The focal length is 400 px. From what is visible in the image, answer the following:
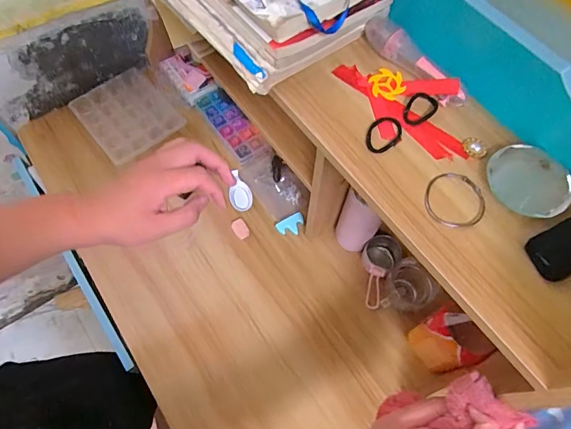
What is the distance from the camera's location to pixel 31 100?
83.7 cm

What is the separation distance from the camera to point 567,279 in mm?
352

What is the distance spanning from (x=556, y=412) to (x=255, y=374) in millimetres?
464

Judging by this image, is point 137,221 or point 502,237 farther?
point 137,221

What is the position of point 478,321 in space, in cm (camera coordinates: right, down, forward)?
(16.9, 9.4, 35.4)

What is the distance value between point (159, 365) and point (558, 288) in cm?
62.8

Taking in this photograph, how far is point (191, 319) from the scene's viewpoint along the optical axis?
750 mm

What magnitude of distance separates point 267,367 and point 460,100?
1.704 ft

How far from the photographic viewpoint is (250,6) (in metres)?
0.401

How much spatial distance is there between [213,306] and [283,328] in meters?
0.138

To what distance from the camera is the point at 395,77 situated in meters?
0.444

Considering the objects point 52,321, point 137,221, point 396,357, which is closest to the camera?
point 137,221

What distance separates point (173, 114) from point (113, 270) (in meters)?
0.354

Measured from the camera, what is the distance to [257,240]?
2.533 feet

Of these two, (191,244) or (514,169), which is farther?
(191,244)

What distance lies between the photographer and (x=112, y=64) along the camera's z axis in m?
0.890

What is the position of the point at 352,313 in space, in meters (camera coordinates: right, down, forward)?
(0.122, 0.178, 0.730)

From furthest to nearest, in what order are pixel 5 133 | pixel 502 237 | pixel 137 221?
1. pixel 5 133
2. pixel 137 221
3. pixel 502 237

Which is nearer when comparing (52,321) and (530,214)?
(530,214)

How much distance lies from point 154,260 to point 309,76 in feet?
1.620

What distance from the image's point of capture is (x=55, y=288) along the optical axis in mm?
1369

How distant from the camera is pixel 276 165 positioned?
820 millimetres

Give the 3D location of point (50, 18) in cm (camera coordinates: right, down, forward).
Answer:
(-42.6, -35.5, 73.4)
